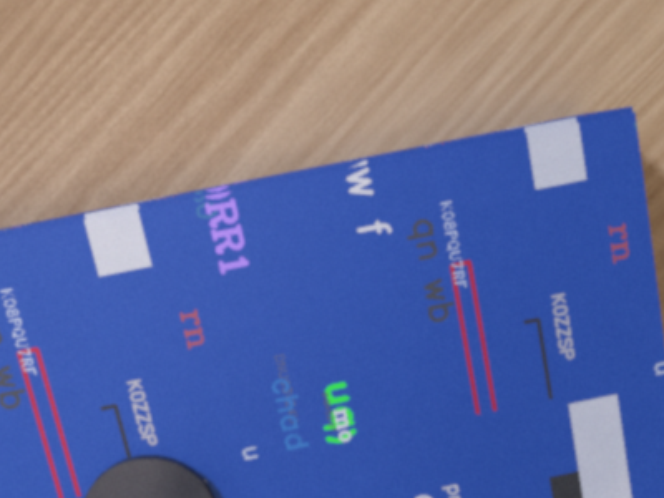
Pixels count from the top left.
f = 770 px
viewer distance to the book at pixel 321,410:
14.1 cm.
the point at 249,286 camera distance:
13.9 cm.
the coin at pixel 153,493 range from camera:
14.1 cm.
